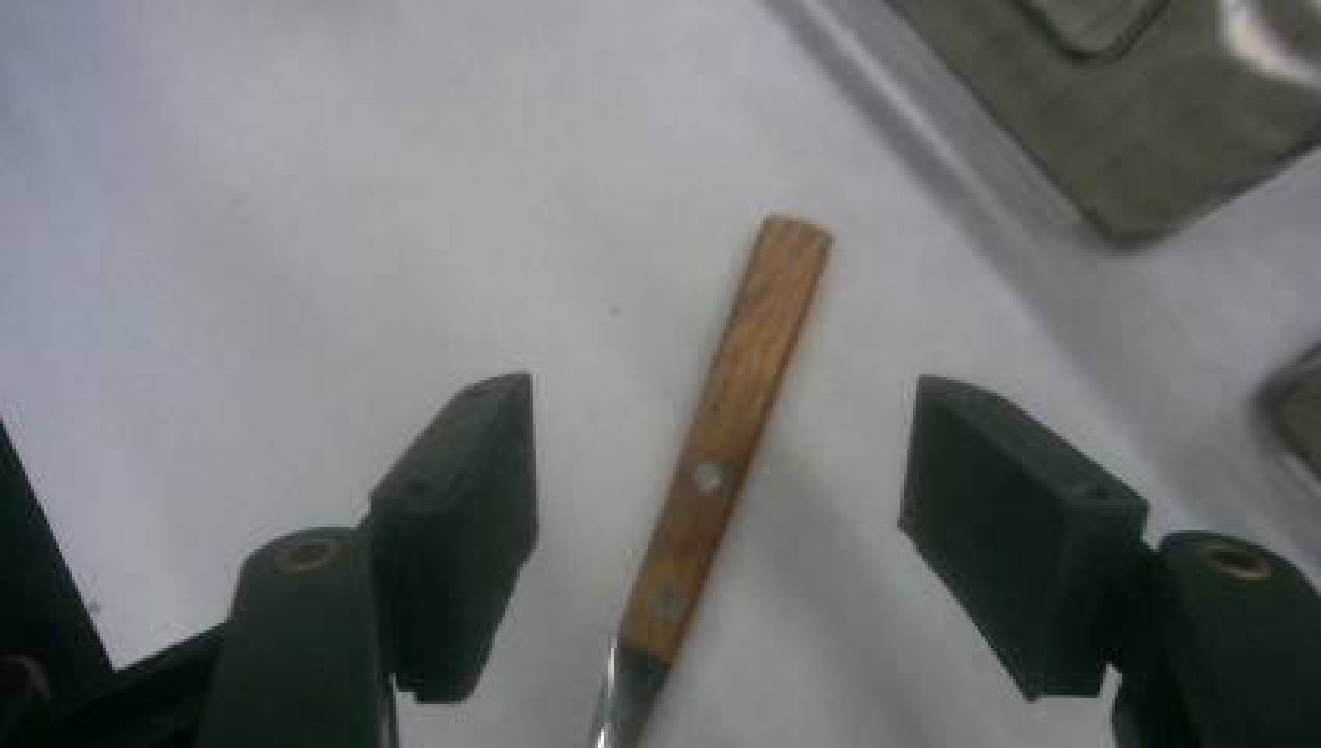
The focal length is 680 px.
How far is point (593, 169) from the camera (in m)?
0.171
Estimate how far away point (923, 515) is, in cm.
9.6
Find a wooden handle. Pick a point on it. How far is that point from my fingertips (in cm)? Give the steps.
Where the fingertips would meet: at (713, 413), depth ≈ 11.2 cm
Wooden handle: at (786, 263), depth ≈ 15.0 cm
Forward = object depth - fingertip depth = 15.0 - 11.2 = 3.8 cm
Right of the fingertips ≈ 1.9 cm
Down from the fingertips ≈ -3.1 cm
Distance = √(forward² + right² + down²) = √(3.8² + 1.9² + (-3.1)²) = 5.3 cm
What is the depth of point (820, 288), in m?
0.160
